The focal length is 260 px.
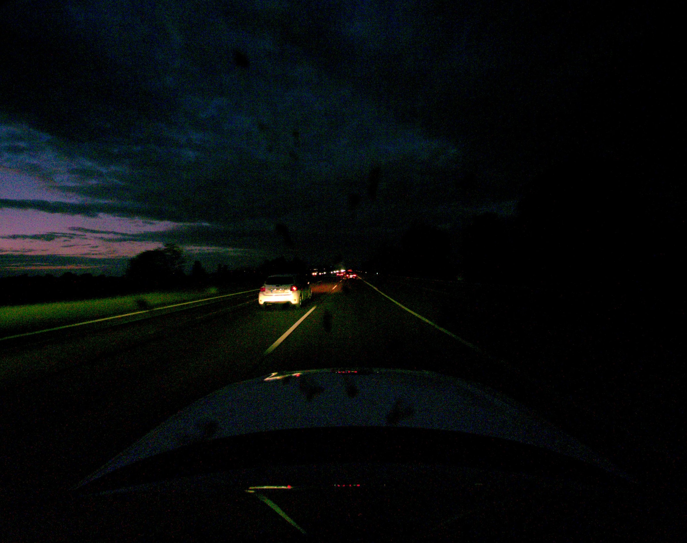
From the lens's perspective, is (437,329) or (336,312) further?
(336,312)

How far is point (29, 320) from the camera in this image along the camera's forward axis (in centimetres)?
762

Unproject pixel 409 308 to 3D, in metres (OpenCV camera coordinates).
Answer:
(2.47, 1.52, 10.33)

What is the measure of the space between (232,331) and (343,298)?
861 cm

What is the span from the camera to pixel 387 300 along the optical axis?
1309cm

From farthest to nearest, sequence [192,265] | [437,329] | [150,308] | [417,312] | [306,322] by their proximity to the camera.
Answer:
[192,265] > [150,308] > [417,312] > [306,322] > [437,329]

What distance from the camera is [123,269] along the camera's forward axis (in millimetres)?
41589

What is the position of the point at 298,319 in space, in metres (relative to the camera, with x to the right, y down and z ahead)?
(-1.62, 1.59, 8.35)

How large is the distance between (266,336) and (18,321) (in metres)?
7.65

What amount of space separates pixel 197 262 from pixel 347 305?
55456 millimetres

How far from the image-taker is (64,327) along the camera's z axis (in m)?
7.80

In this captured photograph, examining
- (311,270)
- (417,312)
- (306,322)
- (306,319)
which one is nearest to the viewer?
(306,322)

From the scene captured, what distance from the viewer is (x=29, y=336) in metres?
6.67

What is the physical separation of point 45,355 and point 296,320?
17.0 ft

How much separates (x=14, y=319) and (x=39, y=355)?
5.95 meters

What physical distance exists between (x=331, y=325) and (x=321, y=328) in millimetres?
469

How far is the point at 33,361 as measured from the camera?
12.4 ft

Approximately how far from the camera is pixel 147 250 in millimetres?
43207

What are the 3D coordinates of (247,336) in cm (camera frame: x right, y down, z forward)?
(-245, 159, 627)

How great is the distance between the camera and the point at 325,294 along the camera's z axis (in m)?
17.7

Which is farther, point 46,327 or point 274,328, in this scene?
point 46,327

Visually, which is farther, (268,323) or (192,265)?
(192,265)

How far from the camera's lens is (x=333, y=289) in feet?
72.5
